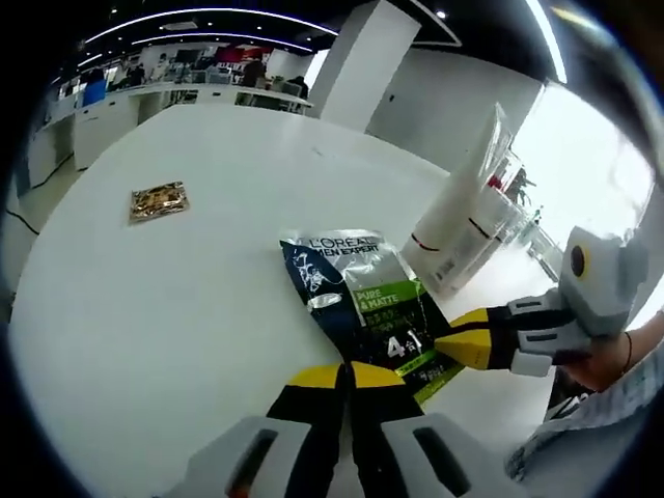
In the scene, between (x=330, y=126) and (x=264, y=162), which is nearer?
(x=264, y=162)

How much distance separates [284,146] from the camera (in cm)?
37.3

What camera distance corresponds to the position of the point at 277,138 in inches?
15.86

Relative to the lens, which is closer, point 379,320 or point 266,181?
point 379,320

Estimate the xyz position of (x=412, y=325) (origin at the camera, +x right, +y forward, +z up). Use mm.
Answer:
(52, 152, -47)

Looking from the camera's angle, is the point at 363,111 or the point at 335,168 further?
the point at 363,111

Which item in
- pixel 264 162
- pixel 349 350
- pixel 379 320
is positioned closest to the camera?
pixel 349 350

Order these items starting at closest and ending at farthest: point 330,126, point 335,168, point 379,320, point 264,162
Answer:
point 379,320, point 264,162, point 335,168, point 330,126

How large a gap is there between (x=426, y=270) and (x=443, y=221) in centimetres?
5.4

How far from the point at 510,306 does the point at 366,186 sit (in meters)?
0.294

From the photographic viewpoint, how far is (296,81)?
9.129ft

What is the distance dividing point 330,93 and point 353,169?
238.1 cm

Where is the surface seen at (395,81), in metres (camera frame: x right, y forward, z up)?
(0.864, 2.541, 2.906)

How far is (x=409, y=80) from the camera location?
2.364m

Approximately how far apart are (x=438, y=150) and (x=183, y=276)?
114.95 inches

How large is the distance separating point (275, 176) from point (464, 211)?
0.229 metres

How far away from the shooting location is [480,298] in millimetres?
250

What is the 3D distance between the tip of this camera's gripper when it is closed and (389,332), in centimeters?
3.9

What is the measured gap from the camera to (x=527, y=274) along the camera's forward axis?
483 mm

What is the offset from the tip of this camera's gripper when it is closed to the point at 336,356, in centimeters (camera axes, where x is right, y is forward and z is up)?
(-0.1, 0.2, -0.7)

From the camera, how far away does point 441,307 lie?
0.662ft

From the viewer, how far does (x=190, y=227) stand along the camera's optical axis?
0.150 m

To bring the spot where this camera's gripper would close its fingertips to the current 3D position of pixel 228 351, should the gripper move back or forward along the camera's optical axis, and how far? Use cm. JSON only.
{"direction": "back", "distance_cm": 2.2}

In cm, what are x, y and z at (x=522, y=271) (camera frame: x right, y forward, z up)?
(51.9, 47.2, -2.5)

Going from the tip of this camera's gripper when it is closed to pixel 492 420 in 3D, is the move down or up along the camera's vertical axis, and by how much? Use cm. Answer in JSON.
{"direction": "down", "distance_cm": 8.7}

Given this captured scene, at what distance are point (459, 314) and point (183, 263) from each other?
0.257 metres

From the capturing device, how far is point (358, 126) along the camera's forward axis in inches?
96.17
